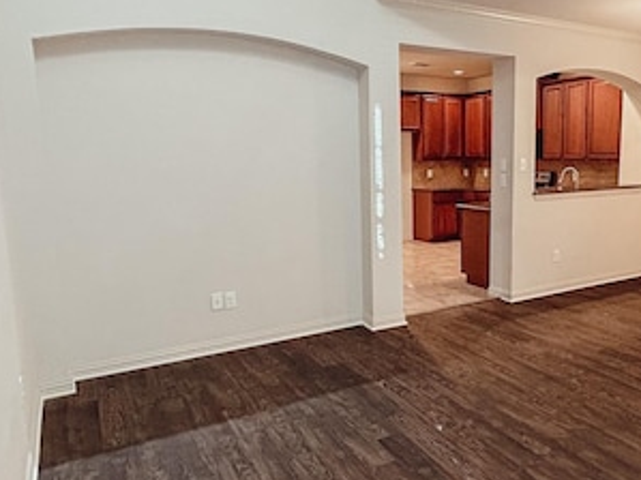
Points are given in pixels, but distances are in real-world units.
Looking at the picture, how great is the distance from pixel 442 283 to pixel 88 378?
11.5 feet

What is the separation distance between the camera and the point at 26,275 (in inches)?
142

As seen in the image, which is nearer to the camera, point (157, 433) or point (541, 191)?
point (157, 433)

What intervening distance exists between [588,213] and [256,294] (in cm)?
345

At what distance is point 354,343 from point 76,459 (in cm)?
195

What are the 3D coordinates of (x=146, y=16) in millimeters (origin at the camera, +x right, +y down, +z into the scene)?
(-984, -1360, 3671)

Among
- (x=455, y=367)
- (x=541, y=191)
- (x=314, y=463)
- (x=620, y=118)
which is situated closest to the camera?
(x=314, y=463)

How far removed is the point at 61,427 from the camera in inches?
133

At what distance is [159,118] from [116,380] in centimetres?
172

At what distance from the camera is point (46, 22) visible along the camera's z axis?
11.5ft

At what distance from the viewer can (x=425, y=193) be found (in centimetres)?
881

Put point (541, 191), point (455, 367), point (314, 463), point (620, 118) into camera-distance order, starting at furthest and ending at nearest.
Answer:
1. point (620, 118)
2. point (541, 191)
3. point (455, 367)
4. point (314, 463)

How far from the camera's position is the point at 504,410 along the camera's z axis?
9.87 ft

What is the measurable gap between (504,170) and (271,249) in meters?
2.27

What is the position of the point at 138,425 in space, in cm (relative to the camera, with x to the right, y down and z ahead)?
(-92, 100, 330)

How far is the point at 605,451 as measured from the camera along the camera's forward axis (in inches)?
98.9

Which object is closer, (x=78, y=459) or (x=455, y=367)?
(x=78, y=459)

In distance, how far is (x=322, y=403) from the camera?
131 inches

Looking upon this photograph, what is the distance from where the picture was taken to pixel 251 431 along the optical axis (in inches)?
122

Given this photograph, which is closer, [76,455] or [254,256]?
[76,455]

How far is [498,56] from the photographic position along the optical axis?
4760mm

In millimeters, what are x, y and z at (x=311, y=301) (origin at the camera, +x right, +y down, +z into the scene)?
(-6, 486, 4580)

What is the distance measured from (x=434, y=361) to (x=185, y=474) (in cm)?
177
